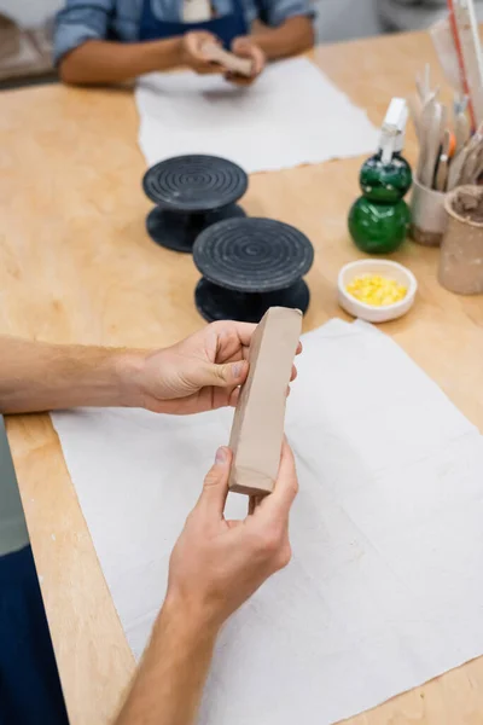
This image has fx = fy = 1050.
true width of the rectangular clay block at (263, 404): 0.04 meters
estimated width of the white ceramic bowl: 0.10 meters
range to the ceramic cup at (428, 215): 1.35 meters
Euclidean the white ceramic bowl at (383, 272)–the white paper sheet at (251, 119): 0.44 meters
